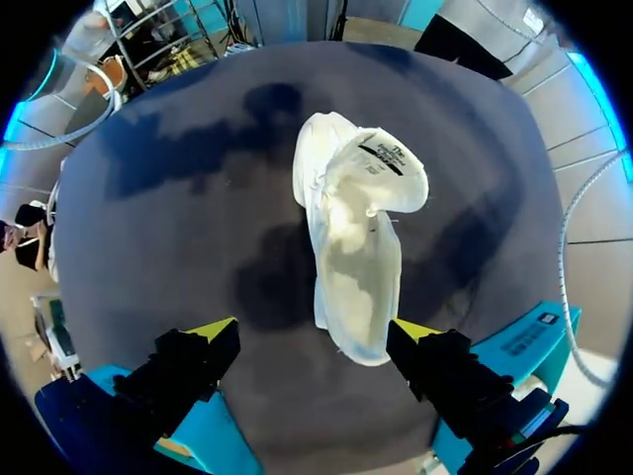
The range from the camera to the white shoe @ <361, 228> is 18.3 centimetres.
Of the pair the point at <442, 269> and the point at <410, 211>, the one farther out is the point at <442, 269>.
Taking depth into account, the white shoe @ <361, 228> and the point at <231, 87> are 33.6 centimetres apart.
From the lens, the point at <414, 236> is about 27.3 centimetres away.
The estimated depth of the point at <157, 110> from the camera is 27.2 centimetres.
